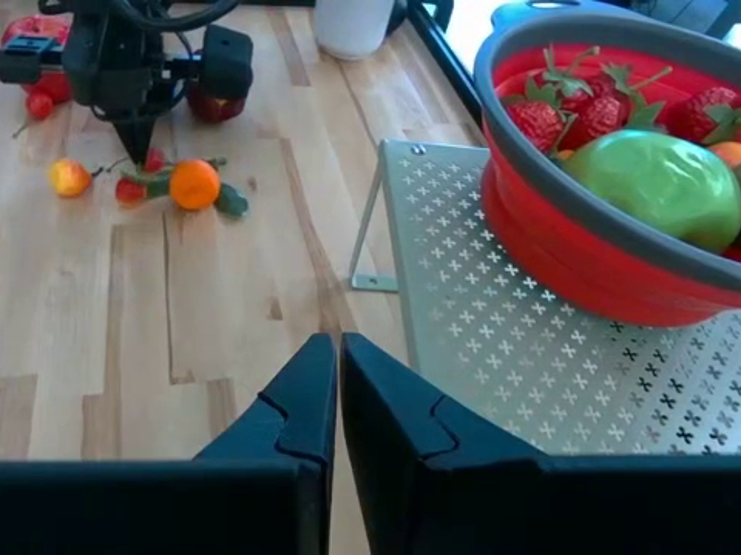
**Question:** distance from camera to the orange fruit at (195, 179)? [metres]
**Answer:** 0.425 m.

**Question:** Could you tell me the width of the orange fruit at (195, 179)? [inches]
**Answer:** 1.7 in.

